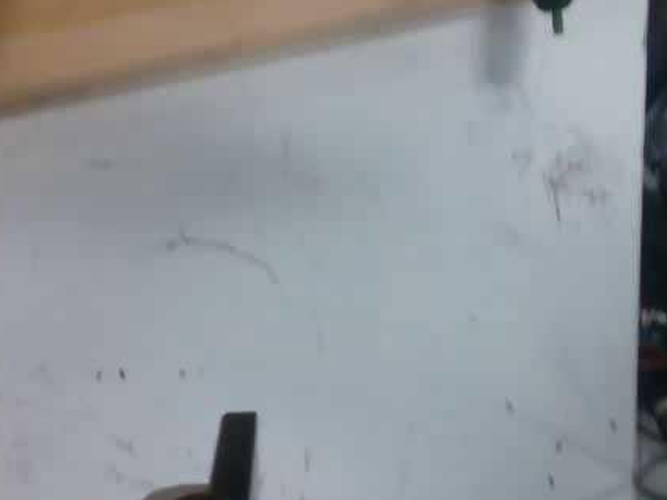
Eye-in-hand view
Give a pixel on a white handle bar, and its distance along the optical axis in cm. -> Can't see any white handle bar
